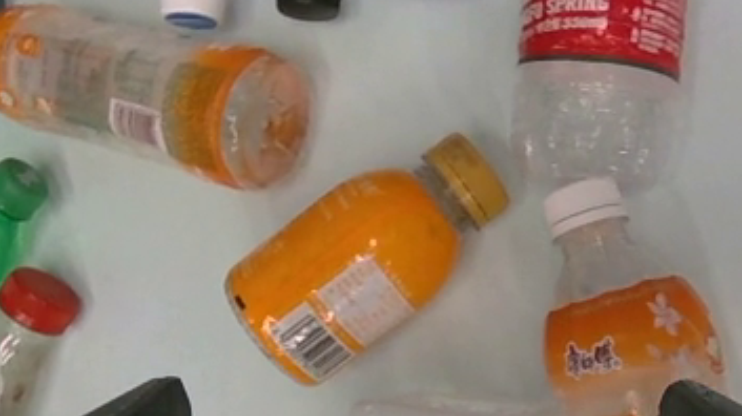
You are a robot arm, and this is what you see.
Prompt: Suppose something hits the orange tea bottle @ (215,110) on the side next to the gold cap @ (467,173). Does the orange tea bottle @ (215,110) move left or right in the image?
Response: left

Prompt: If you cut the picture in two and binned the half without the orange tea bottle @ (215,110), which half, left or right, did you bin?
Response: right

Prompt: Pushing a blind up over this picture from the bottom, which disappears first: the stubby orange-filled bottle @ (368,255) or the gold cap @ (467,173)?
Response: the stubby orange-filled bottle

